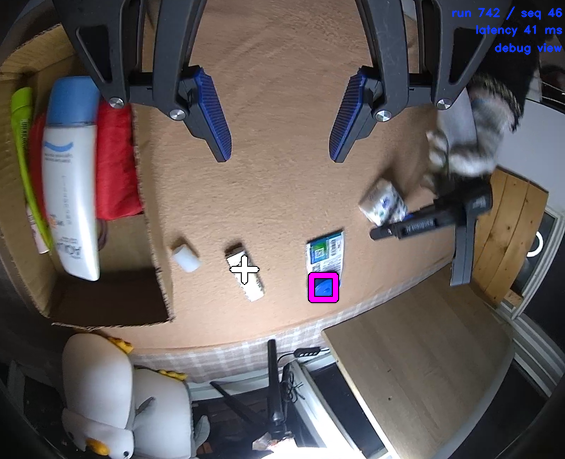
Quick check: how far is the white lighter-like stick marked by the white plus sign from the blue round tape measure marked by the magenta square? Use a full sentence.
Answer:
A straight line from the white lighter-like stick marked by the white plus sign to the blue round tape measure marked by the magenta square would be 124 mm long.
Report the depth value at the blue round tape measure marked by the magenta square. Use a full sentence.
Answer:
From the lens, the blue round tape measure marked by the magenta square is about 300 mm away.
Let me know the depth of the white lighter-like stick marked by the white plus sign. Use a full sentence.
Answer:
From the viewpoint of this photo, the white lighter-like stick marked by the white plus sign is 246 mm away.
